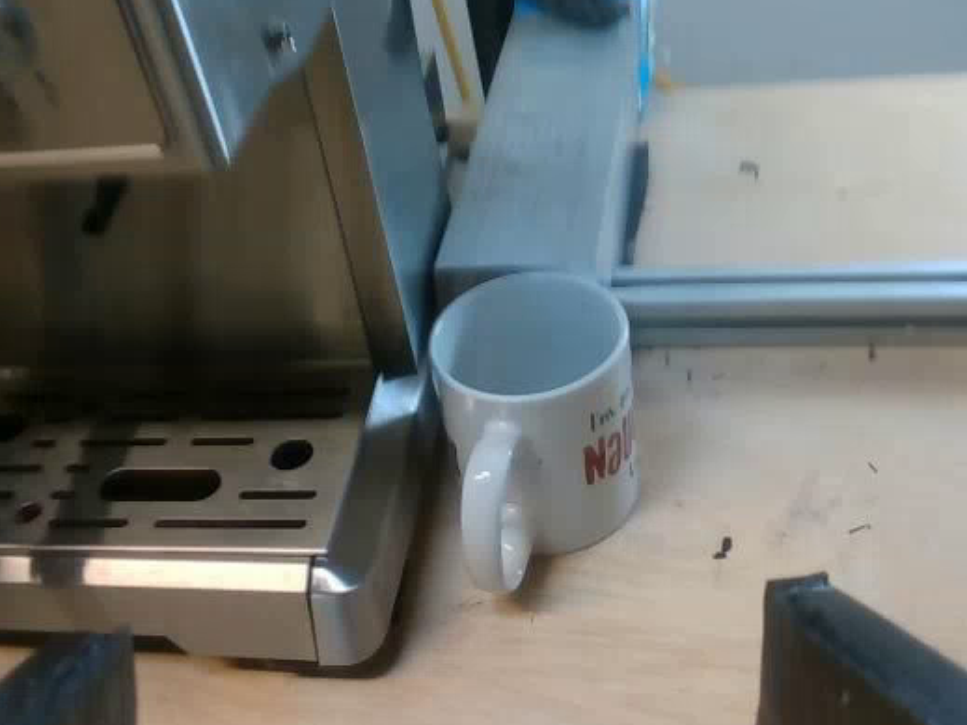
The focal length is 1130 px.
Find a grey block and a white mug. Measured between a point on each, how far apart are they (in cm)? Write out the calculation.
Grey block: at (544, 168), depth ≈ 58.1 cm
White mug: at (544, 429), depth ≈ 44.0 cm
Difference in the image plane ≈ 13.4 cm
Depth difference = 58.1 - 44.0 = 14.1 cm
Total distance = √(difference in the image plane² + depth difference²) = √(13.4² + 14.1²) = 19.5 cm
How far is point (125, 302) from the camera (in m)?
0.526
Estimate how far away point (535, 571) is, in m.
0.490
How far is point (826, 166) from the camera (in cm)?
67.8
